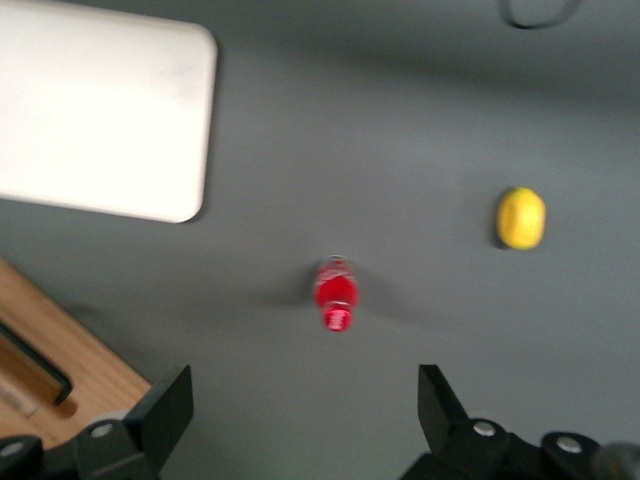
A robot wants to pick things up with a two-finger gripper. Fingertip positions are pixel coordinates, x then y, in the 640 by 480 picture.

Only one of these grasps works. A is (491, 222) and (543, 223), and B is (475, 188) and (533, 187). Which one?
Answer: A

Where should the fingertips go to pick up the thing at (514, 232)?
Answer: [[491, 221], [544, 216]]

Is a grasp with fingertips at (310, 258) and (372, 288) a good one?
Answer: No

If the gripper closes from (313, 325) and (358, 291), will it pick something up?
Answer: Yes

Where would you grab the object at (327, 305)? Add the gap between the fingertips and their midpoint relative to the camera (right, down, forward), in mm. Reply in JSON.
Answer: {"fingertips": [[308, 291], [367, 322]], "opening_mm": 75, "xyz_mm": [14, 74, 426]}

